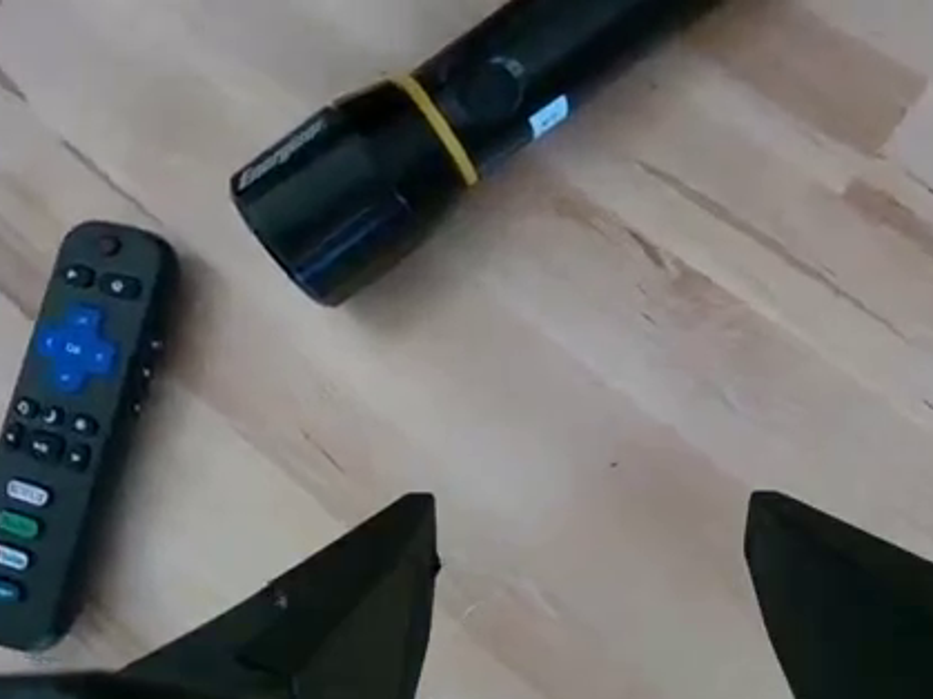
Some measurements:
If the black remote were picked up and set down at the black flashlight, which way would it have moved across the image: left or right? right
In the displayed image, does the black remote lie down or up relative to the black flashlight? down
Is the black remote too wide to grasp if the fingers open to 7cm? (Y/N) N
